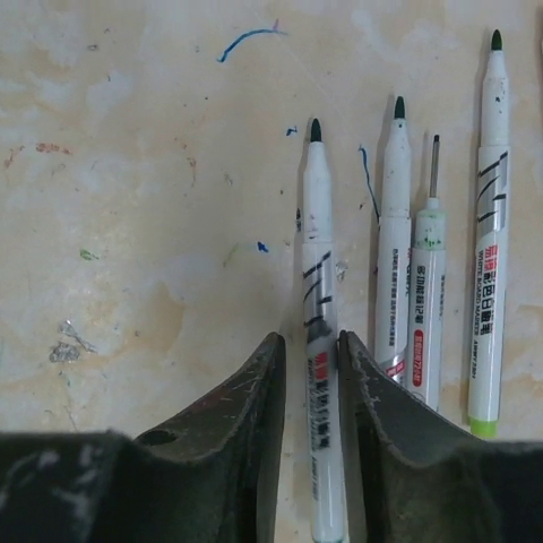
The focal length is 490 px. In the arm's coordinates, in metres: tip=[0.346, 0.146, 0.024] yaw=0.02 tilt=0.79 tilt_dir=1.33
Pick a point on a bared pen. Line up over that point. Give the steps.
Bared pen: at (317, 226)
Where the gripper would land: (312, 341)
Error right in the picture: about 0.002 m
Error up in the picture: about 0.035 m
Picture right, in the arm's axes = (cos(yaw), sin(yaw)) = (cos(0.02), sin(0.02)) = (1.000, 0.020)
Picture up, in the arm's axes = (-sin(yaw), cos(yaw)) = (-0.020, 1.000)
Move = error right * picture right + error up * picture up = 0.002 * (1.000, 0.020) + 0.035 * (-0.020, 1.000) = (0.001, 0.035) m
New position = tip + move = (0.346, 0.146) + (0.001, 0.035) = (0.347, 0.181) m
Distance to move = sqrt(0.001^2 + 0.035^2) = 0.035 m
Lined up before the move (within 0.02 m)? 0.035 >= 0.02, so no
